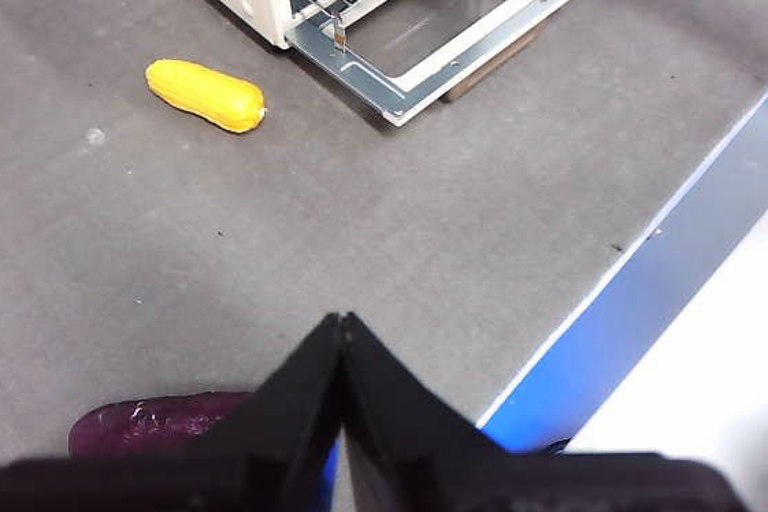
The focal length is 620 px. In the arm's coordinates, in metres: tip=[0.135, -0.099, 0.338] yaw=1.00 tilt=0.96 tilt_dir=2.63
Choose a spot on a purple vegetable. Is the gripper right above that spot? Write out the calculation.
Purple vegetable: pixel (154, 425)
Where the gripper would land: below the picture
Offset right in the picture ~ -0.146 m
Offset up in the picture ~ 0.069 m
Picture right, in the arm's axes = (cos(yaw), sin(yaw)) = (cos(1.00), sin(1.00)) = (0.540, 0.841)
Picture up, in the arm's axes = (-sin(yaw), cos(yaw)) = (-0.841, 0.540)
Move = offset right * picture right + offset up * picture up = -0.146 * (0.540, 0.841) + 0.069 * (-0.841, 0.540) = (-0.137, -0.086) m
Target = tip + move = (0.135, -0.099) + (-0.137, -0.086) = (-0.002, -0.185) m
Length of the move = sqrt((-0.137)**2 + (-0.086)**2) = 0.162 m
Lined up (within 0.02 m)? 0.162 >= 0.02, so no
